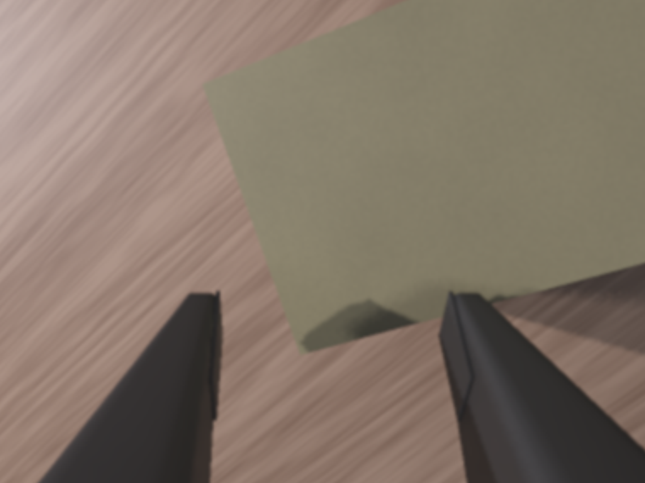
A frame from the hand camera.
How much further along its pointing direction must the tool tip go to reach the level of the block at 486,139? 17 millimetres
State the distance between the gripper fingertips and the spot at pixel 111,199. 106 millimetres
Fingertips to the spot at pixel 513,307, what's the distance? 78 millimetres
gripper to the block at 486,139: go left or go right? right
